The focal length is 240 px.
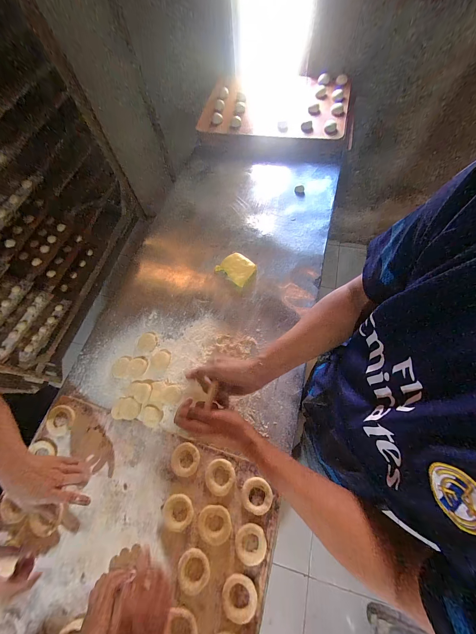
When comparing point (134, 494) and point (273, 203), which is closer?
point (134, 494)

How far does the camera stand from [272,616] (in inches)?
42.71

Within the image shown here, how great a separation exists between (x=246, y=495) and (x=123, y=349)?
49.2 cm

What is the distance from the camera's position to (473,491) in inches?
7.31

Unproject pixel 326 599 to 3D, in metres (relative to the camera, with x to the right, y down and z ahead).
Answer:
(0.408, 1.298, 1.091)

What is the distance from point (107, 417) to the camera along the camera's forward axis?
0.610m

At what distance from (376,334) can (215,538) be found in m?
0.522

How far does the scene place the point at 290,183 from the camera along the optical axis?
95.3 cm

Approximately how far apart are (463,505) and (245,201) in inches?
37.15

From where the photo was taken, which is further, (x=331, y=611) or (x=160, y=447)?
(x=331, y=611)

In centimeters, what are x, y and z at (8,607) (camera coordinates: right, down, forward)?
(-45.8, 58.0, 47.4)

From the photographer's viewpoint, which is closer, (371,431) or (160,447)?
(371,431)

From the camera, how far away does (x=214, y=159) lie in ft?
2.991

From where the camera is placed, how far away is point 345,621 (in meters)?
1.061

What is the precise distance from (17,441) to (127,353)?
28.3cm

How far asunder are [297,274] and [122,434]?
2.193ft

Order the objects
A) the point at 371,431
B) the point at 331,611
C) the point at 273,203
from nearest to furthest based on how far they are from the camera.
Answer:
the point at 371,431 < the point at 273,203 < the point at 331,611

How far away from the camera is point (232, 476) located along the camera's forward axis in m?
0.538

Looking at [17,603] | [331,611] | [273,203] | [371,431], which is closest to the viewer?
[371,431]

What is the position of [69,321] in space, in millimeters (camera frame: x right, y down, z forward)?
(-1085, 26, 1529)

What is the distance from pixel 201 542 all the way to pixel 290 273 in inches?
27.90

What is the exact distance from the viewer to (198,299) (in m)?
0.741

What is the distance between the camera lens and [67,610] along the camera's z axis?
0.466 metres
